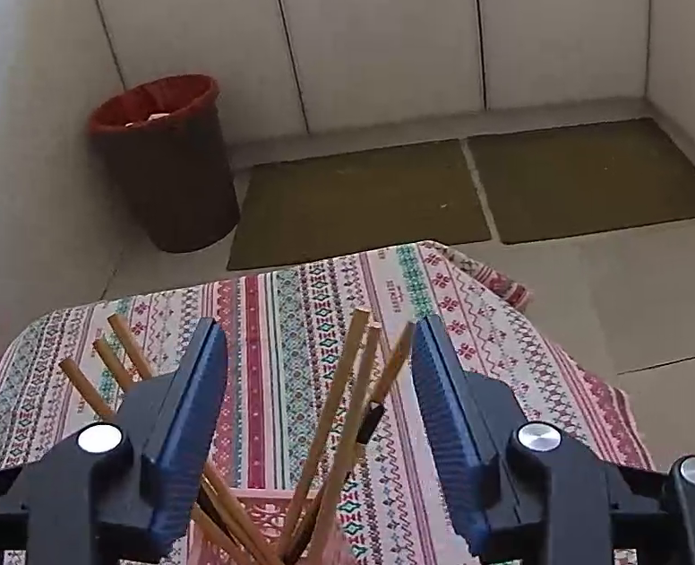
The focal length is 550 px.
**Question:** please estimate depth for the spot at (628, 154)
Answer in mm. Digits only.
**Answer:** 1077

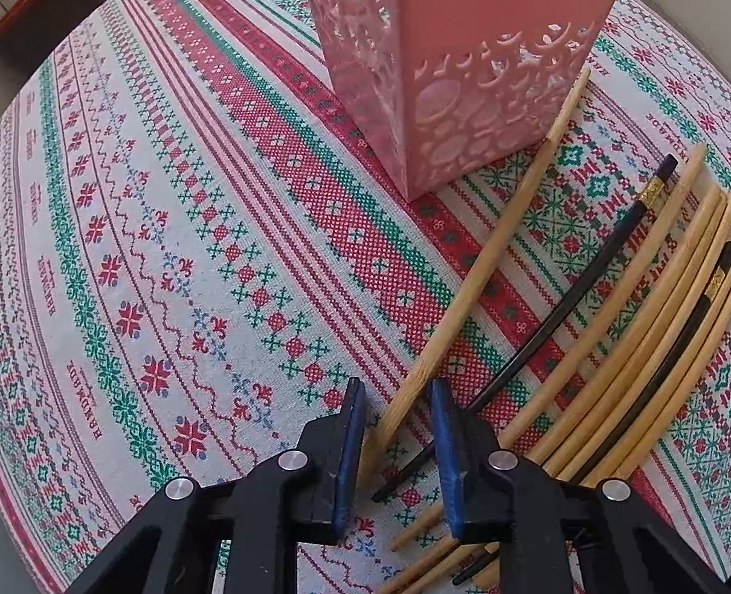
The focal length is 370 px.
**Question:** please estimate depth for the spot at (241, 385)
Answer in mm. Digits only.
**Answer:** 128

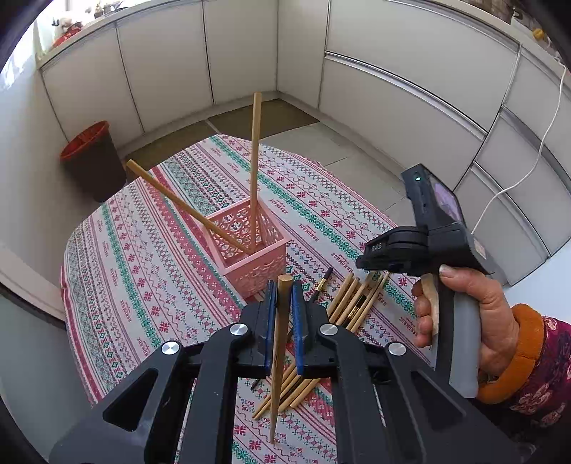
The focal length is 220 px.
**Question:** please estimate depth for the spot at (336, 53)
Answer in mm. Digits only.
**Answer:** 660

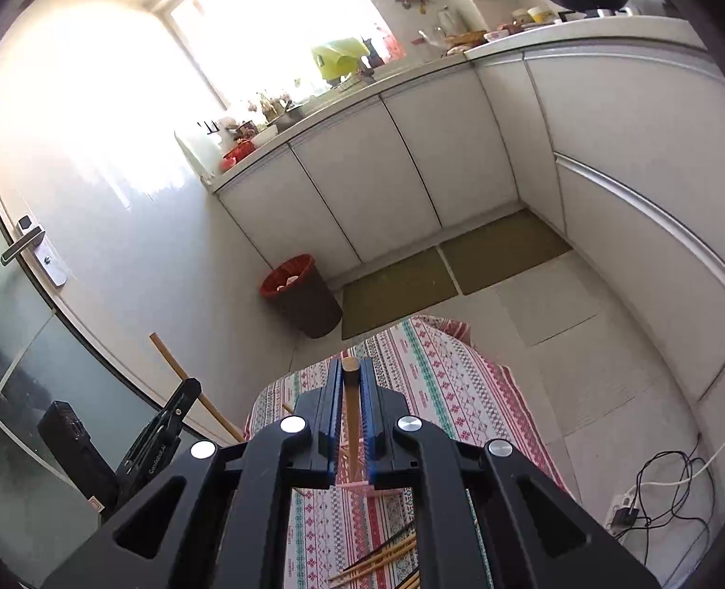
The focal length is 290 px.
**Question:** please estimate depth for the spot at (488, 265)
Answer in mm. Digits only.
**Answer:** 1063

